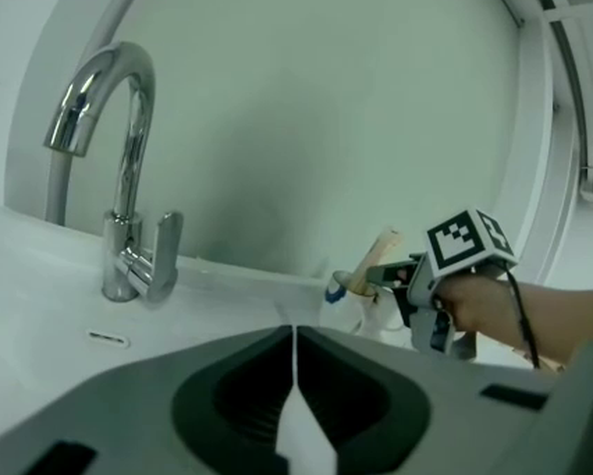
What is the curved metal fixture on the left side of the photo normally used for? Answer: It is normally used for dispensing and controlling the flow of water.
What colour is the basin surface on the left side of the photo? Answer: The basin surface is white.
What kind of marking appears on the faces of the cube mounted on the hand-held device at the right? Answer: The faces of the cube bear black-and-white square marker patterns.
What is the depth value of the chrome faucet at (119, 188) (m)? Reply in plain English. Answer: I'd say 0.173 m.
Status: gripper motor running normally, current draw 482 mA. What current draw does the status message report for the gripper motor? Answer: The status message reports a current draw of 482 mA.
